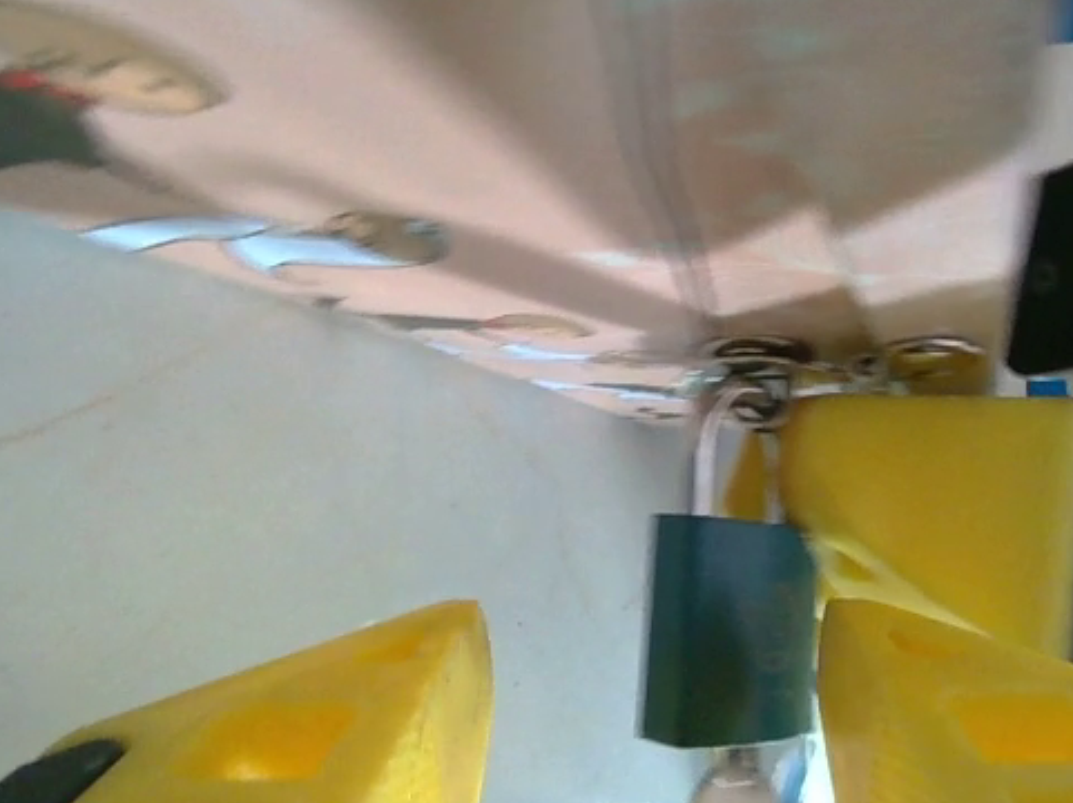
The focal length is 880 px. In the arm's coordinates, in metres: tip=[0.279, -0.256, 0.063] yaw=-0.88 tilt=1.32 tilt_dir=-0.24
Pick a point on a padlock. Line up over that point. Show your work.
Padlock: at (728, 627)
Spot straight below the gripper: (284, 622)
Gap right in the picture ≈ 0.005 m
Gap up in the picture ≈ 0.001 m
Picture right, in the arm's axes = (cos(yaw), sin(yaw)) = (cos(-0.88), sin(-0.88)) = (0.637, -0.771)
Picture up, in the arm's axes = (-sin(yaw), cos(yaw)) = (0.771, 0.637)
Move = gap right · picture right + gap up · picture up = 0.005 · (0.637, -0.771) + 0.001 · (0.771, 0.637) = (0.004, -0.003) m
Goal = tip + move = (0.279, -0.256) + (0.004, -0.003) = (0.283, -0.259) m
Length of the move = √(0.004² + (-0.003)²) = 0.005 m
Already lined up (within 0.02 m)? 0.005 < 0.02, so yes
